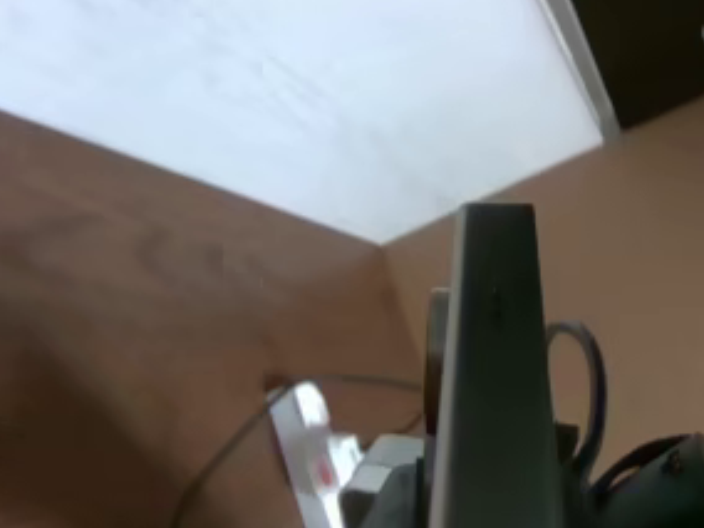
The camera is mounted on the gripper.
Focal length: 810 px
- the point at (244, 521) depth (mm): 642
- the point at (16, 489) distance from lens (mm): 480
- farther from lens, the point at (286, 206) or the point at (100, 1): point at (286, 206)
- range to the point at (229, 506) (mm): 636
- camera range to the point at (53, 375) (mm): 536
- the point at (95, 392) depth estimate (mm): 561
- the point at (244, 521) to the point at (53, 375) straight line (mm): 193
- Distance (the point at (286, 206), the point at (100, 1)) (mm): 442
